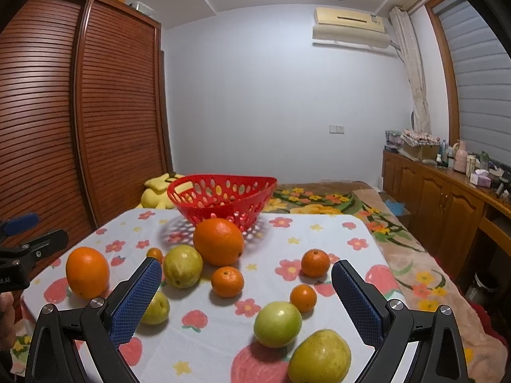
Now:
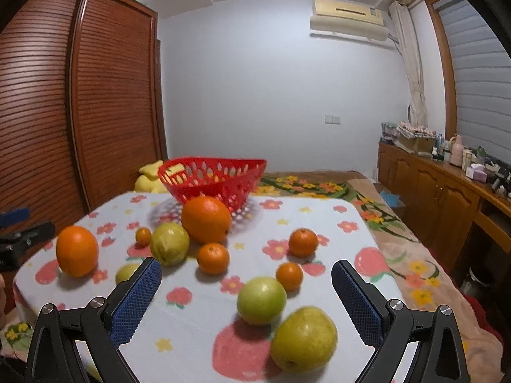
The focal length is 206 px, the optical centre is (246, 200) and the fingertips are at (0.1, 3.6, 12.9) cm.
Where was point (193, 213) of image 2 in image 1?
[205, 235]
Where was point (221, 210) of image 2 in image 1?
[233, 232]
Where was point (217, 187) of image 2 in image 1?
[228, 208]
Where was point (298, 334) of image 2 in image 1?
[316, 358]
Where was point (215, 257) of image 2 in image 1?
[229, 281]
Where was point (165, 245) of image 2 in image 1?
[179, 269]
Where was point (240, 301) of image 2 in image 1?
[257, 326]
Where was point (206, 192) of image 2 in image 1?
[218, 213]
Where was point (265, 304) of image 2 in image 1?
[282, 329]
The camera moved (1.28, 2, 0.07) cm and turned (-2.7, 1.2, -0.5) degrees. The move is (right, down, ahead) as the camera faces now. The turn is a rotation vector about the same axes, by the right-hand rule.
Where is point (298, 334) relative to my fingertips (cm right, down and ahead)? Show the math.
In image 1: (316, 358)
Lens distortion: too large to triangulate
Depth by eye: about 13.4 cm
Right of the camera: about 4.1 cm
Down from the camera: about 10.6 cm
From the fingertips = (right, down, depth) - fingertips = (4.1, 10.6, 13.4) - (0.1, 3.6, 12.9) = (4.0, 7.0, 0.5) cm
Between the fingers? no
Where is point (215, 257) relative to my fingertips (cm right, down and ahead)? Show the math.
In image 1: (229, 281)
Lens distortion: too large to triangulate
Depth by eye: about 26.5 cm
Right of the camera: about -4.2 cm
Down from the camera: about 7.6 cm
From the fingertips = (right, down, depth) - fingertips = (-4.2, 7.6, 26.5) - (0.1, 3.6, 12.9) = (-4.3, 4.0, 13.6) cm
Between the fingers? no
